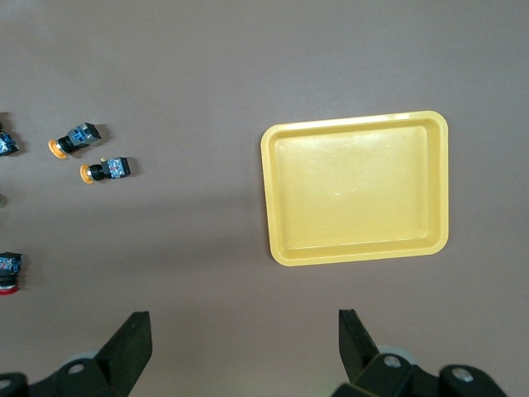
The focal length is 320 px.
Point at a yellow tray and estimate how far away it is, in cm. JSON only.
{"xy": [357, 186], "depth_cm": 61.0}
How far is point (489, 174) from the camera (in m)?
0.60
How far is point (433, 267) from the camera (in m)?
0.63
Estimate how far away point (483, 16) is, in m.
0.56
